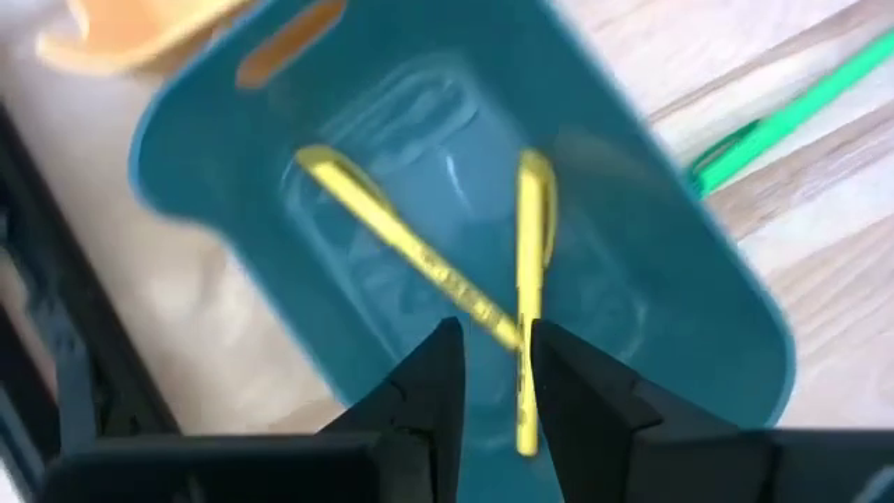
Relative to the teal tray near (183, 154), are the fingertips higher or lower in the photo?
lower
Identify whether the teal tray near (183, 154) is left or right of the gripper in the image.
left
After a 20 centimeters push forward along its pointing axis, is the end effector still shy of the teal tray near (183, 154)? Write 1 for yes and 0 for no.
0
